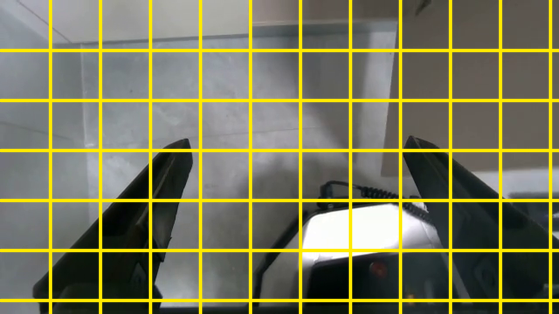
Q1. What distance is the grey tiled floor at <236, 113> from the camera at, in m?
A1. Approx. 0.771 m

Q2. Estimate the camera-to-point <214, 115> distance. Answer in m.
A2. Approx. 0.763 m

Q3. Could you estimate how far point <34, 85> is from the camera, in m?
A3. Approx. 0.552 m

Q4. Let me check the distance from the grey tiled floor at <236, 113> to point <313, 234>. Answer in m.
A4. Approx. 0.398 m

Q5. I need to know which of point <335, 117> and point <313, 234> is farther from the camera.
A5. Point <335, 117>

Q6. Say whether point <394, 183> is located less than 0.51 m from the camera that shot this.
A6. Nope

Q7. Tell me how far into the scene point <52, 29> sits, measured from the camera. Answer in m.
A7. Approx. 0.540 m

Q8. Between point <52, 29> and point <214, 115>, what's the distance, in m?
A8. Approx. 0.366 m

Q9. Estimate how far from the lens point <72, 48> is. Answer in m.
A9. Approx. 0.672 m

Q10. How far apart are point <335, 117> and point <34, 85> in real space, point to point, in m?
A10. Approx. 0.687 m

